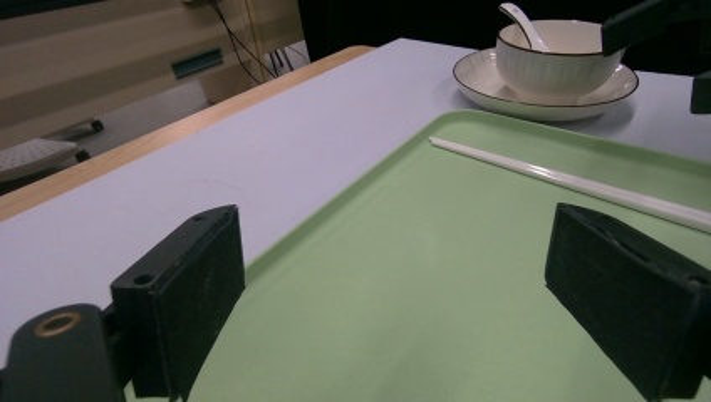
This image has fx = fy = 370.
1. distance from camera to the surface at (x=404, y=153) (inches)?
about 12.8 inches
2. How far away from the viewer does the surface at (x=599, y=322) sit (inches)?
about 3.1 inches
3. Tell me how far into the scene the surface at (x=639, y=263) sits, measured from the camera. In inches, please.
about 2.6 inches
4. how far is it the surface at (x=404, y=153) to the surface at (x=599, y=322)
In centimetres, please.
about 25.8 centimetres
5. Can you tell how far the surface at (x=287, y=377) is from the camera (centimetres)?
about 18.0 centimetres
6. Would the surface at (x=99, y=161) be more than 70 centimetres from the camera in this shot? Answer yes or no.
no
